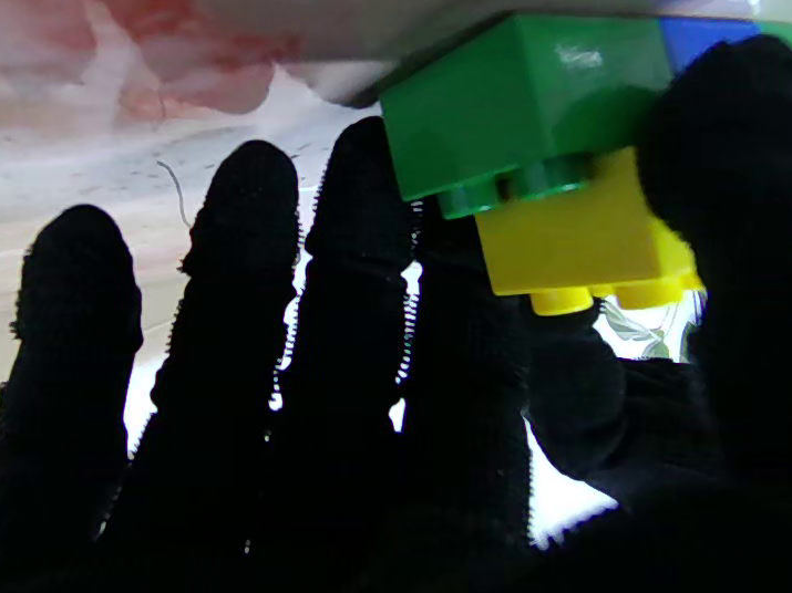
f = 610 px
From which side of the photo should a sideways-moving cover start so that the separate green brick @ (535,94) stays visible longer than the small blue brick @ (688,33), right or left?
right

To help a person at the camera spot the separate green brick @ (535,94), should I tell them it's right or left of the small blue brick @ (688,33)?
left

